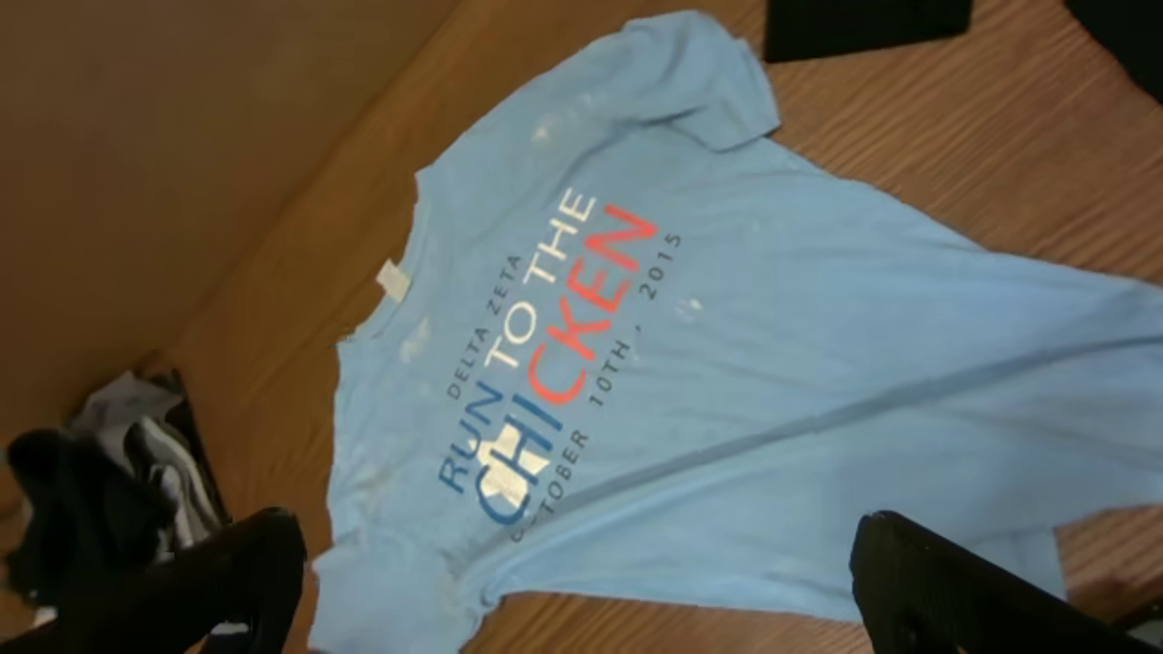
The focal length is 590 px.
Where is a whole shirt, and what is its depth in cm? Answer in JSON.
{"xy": [691, 346], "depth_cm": 48.0}
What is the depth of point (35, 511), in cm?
66.3
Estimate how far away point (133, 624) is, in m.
0.060
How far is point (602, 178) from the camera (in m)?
0.533
